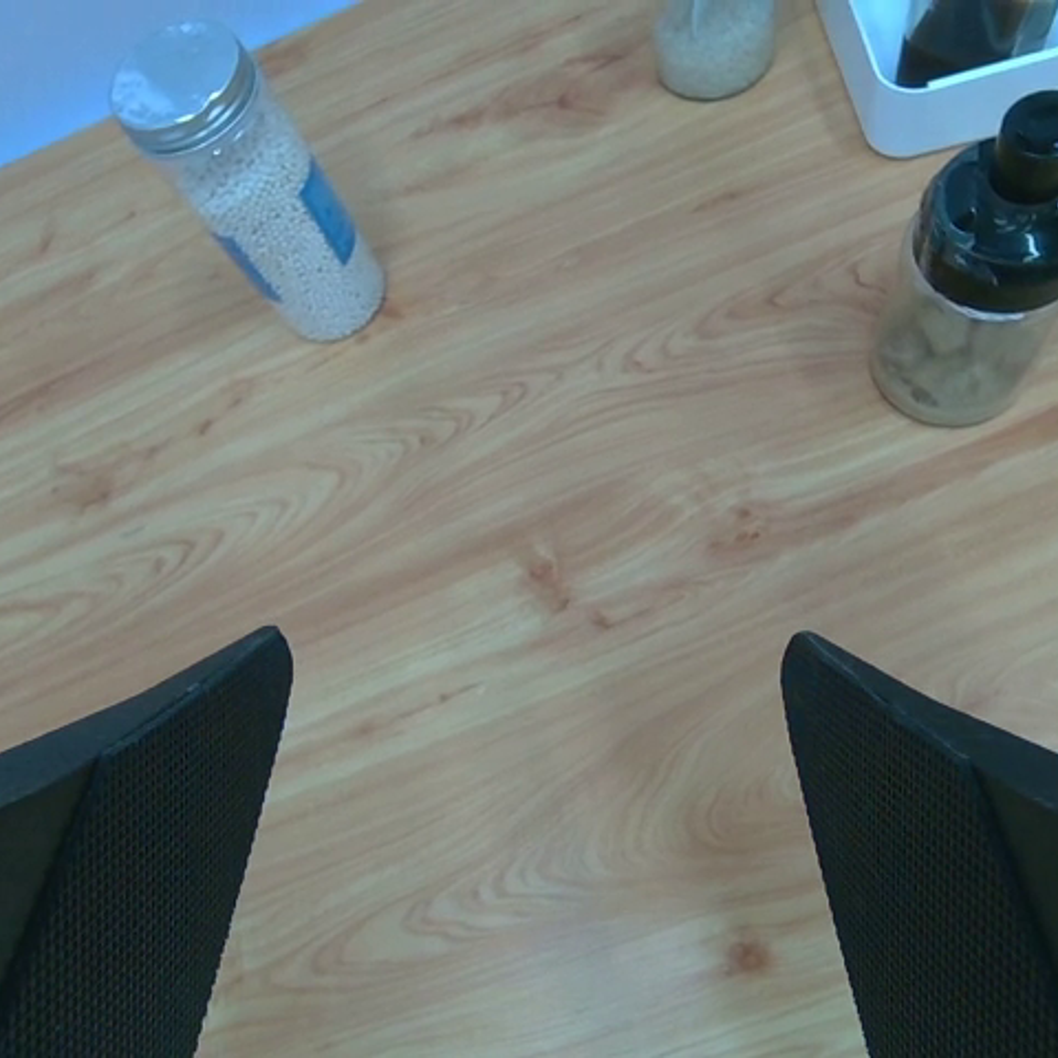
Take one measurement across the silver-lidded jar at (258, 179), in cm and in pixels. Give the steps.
Real span ≈ 5.6 cm
Opposite edges: (199, 216), (308, 149)
Apparent span = √((308 - 199)² + (216 - 149)²) = 128 px
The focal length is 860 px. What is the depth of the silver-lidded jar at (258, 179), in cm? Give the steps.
Distance = focal length · real span / apparent span = 860 · 5.6 / 128 = 37.6 cm
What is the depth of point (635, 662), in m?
0.364
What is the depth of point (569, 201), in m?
0.457
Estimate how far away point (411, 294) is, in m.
0.459
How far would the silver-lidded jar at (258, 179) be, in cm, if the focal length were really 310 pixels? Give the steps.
Distance = focal length · real span / apparent span = 310 · 5.6 / 128 = 13.6 cm
